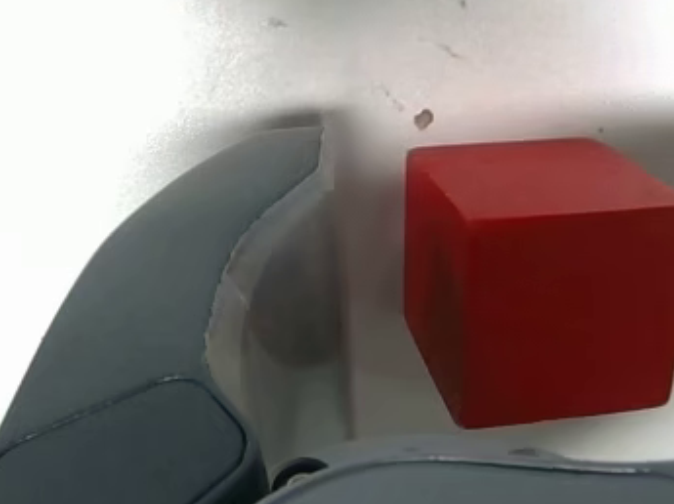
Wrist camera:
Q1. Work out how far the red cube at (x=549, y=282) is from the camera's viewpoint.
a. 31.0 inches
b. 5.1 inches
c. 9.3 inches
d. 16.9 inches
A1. b

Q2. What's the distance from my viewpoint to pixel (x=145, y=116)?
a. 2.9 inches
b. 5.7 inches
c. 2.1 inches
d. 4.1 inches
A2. b

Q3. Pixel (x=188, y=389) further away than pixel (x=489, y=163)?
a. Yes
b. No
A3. b

